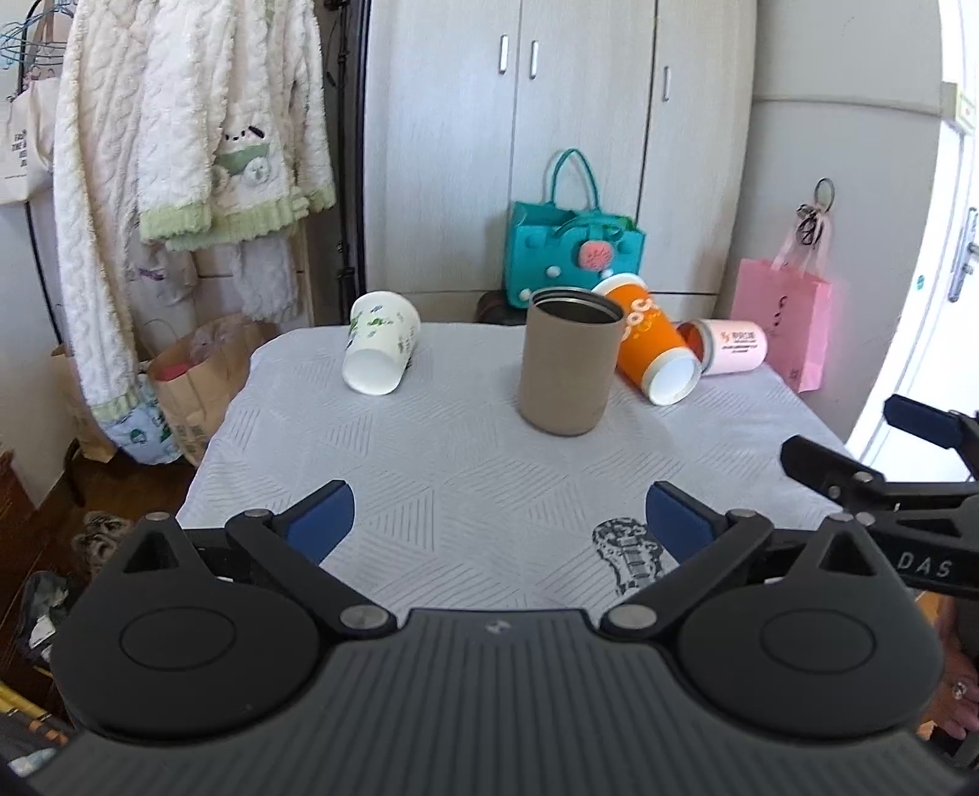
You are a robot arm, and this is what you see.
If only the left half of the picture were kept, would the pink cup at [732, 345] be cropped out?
Yes.
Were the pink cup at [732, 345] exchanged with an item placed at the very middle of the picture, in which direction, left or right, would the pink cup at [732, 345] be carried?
Left.
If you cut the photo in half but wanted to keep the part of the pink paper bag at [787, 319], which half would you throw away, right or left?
Left.
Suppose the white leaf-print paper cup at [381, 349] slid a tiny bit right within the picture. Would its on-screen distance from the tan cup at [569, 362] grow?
No.
